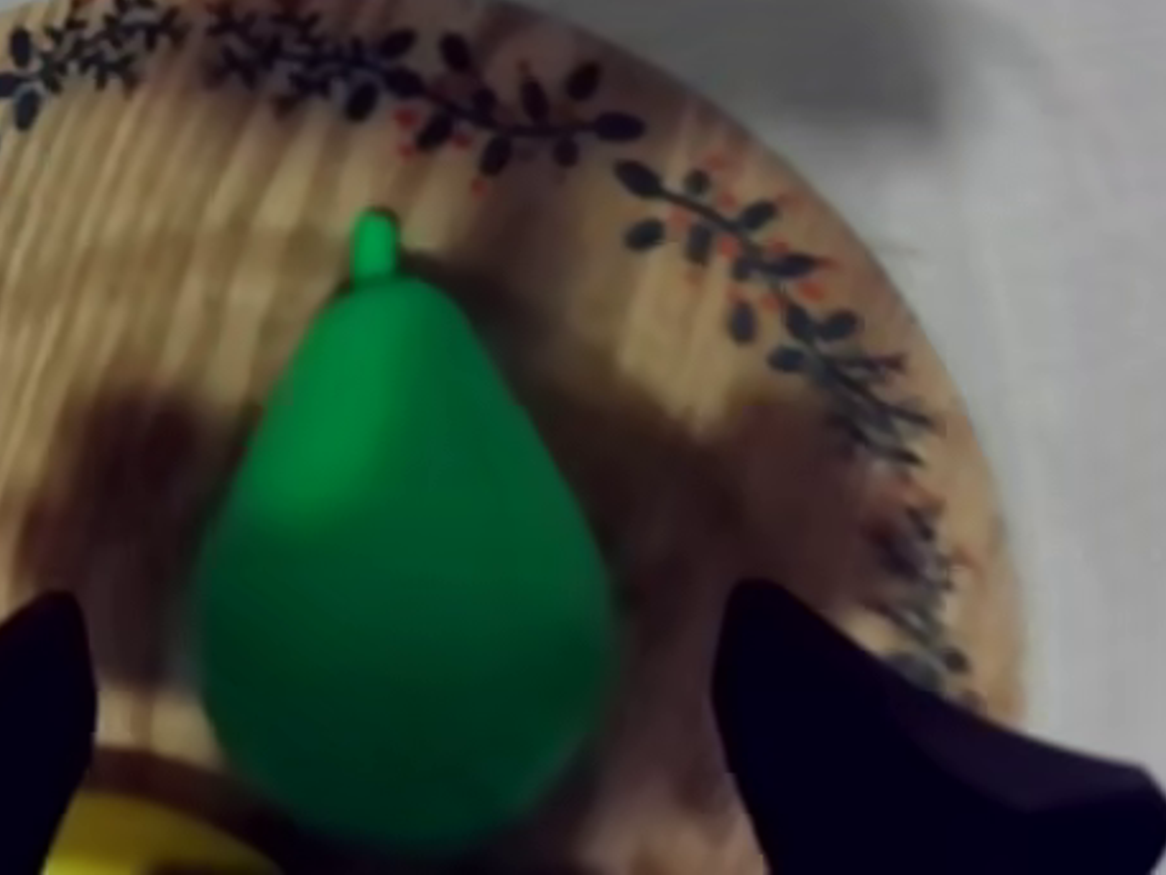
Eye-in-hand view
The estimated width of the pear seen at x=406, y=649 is 58mm.
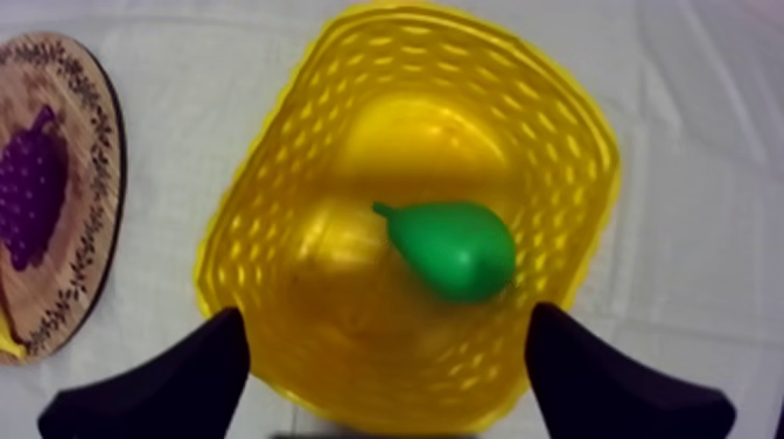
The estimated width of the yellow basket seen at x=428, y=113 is 174mm.
